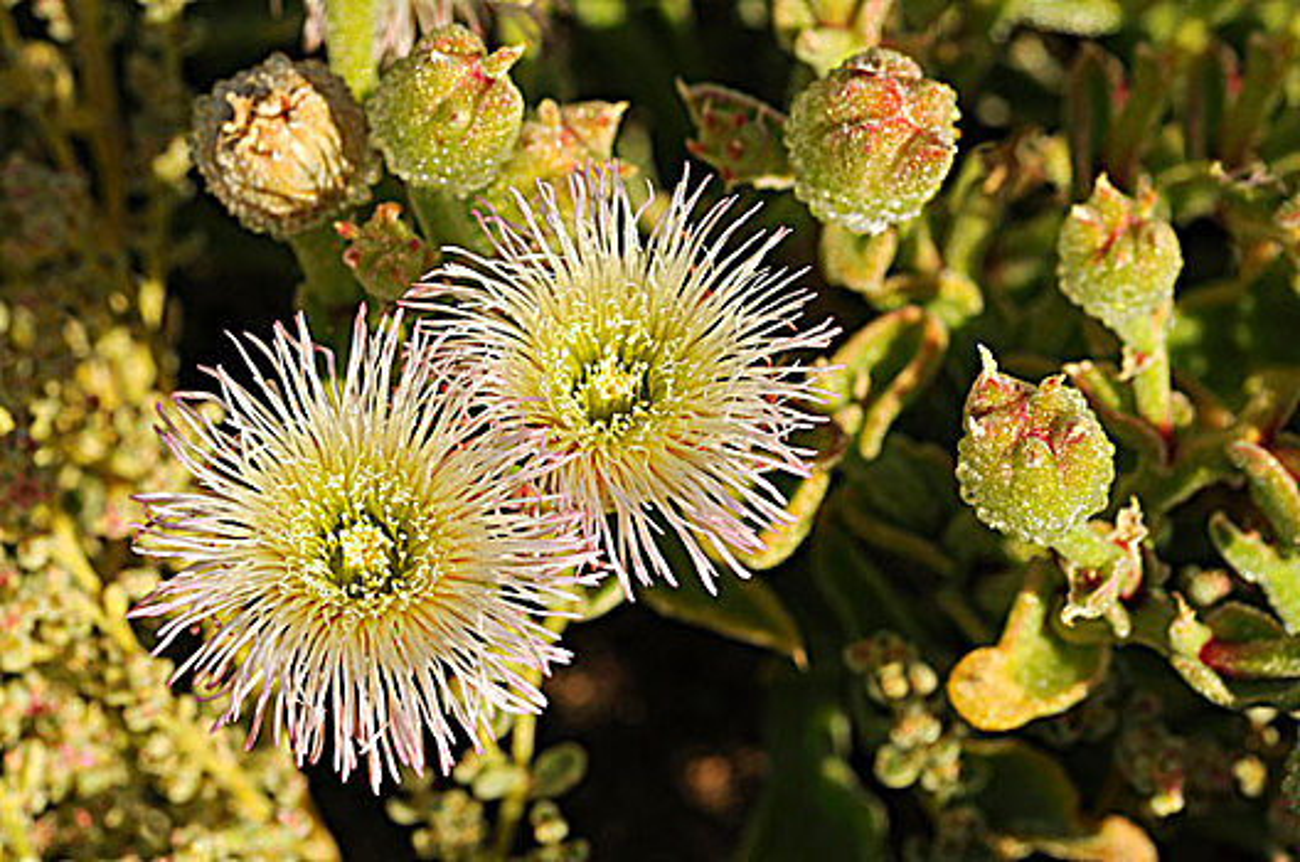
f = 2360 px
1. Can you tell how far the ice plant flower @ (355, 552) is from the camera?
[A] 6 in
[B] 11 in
A
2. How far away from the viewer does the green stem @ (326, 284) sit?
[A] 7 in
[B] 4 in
A
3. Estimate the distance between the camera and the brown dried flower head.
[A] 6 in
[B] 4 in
A
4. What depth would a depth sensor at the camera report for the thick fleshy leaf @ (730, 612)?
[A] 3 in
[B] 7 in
B
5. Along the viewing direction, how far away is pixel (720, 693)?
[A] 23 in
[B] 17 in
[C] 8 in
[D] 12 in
C
